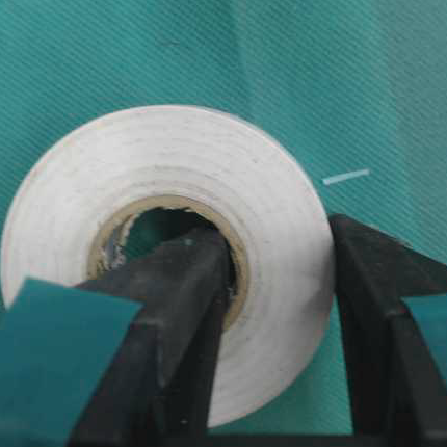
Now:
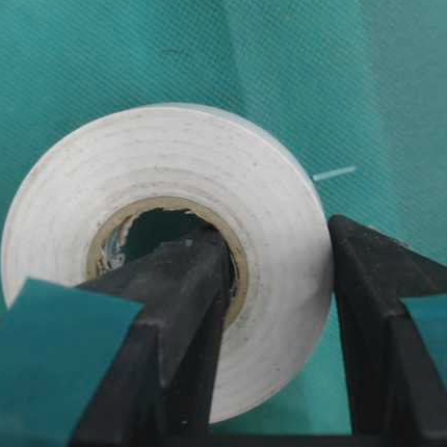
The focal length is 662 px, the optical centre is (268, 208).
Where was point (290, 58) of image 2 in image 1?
[299, 51]
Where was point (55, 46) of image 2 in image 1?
[44, 37]
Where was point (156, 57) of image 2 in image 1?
[153, 50]
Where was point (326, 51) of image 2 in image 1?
[338, 44]
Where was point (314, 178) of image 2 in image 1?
[324, 181]
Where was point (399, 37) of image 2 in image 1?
[416, 30]
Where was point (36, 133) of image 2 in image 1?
[23, 132]
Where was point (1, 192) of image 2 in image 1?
out of view
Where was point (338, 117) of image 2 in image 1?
[350, 116]
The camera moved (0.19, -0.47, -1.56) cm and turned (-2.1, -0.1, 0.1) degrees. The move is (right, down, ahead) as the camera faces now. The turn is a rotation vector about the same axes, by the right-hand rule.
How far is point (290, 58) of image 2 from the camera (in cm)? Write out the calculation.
In image 1: (299, 51)
Lens distortion: small
With the camera's turn undone = (299, 51) rotated by (2.1, 0.1, -0.1) degrees = (300, 25)
Parallax in y = 25 − 58 = -33 px
Pixels from centre = 25 − 208 = -183 px
Depth = (focal length × move down − pixels from centre × move ahead) ÷ parallax = (662 × (-0.47) − (-183) × (-1.56)) ÷ (-33) = (-311.14 − 285.48) ÷ (-33) = -596.62 ÷ (-33) = 18.1 cm
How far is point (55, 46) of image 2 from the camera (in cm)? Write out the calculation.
In image 1: (44, 37)
Lens distortion: small
With the camera's turn undone = (44, 37) rotated by (2.1, 0.1, -0.1) degrees = (43, 11)
Parallax in y = 11 − 46 = -35 px
Pixels from centre = 11 − 208 = -197 px
Depth = (focal length × move down − pixels from centre × move ahead) ÷ parallax = (662 × (-0.47) − (-197) × (-1.56)) ÷ (-35) = (-311.14 − 307.32) ÷ (-35) = -618.46 ÷ (-35) = 17.7 cm
